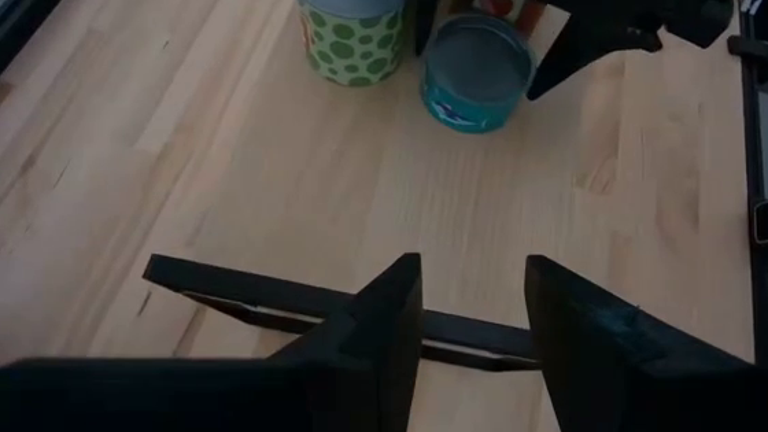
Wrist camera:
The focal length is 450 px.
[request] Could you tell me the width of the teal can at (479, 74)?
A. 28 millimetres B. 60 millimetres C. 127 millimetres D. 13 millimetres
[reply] B
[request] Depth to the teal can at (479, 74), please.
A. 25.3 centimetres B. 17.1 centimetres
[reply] A
